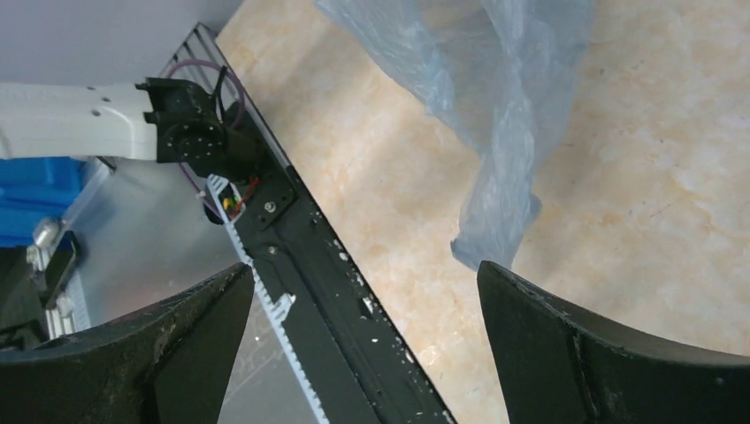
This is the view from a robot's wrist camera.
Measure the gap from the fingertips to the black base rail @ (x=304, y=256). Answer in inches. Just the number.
12.1
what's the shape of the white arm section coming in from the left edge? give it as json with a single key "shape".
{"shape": "long and tube-like"}
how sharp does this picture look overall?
it's fairly soft and a bit blurry, without much fine detail.
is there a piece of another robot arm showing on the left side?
yes, there is
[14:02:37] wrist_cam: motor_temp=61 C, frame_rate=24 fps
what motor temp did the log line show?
the motor temp was 61 c.
